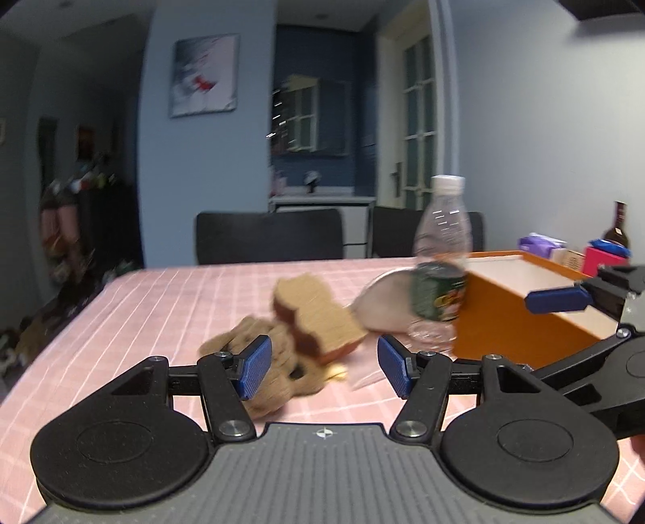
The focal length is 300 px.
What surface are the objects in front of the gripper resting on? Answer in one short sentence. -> They are on a table covered with a pink checked cloth.
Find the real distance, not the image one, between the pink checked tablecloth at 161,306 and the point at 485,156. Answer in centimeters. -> It comes to 127.8 cm.
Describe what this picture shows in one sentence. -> A black robot gripper with blue fingertips faces a table holding a clear plastic bottle, a tan slab-like object, a fuzzy brown item and an open orange box, with chairs and a blue-grey room behind.
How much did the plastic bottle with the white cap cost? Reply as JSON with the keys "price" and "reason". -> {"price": null, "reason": "The photo doesn't show what the bottle cost, so I can't tell."}
